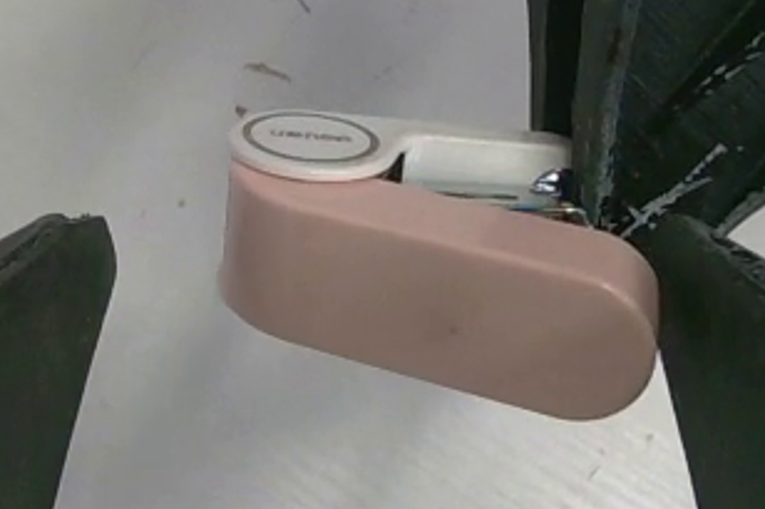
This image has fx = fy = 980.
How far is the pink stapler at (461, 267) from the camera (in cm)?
13.6
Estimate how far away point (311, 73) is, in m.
0.320
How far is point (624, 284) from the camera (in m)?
0.123
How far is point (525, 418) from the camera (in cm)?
29.3
